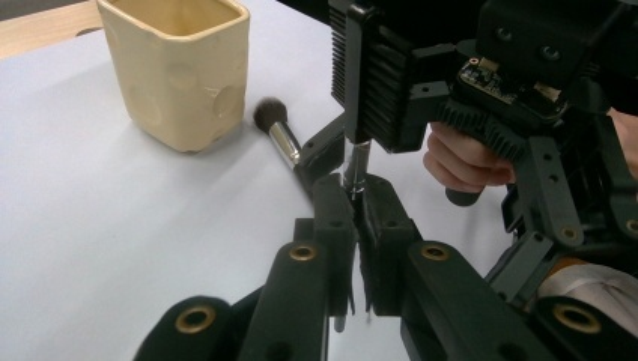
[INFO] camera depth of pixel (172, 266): 22 cm.
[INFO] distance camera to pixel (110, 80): 32 cm.
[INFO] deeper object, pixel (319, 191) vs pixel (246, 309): Pixel (319, 191).
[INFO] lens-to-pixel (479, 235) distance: 30 cm.
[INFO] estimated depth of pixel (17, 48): 35 cm.
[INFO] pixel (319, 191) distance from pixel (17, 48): 43 cm.
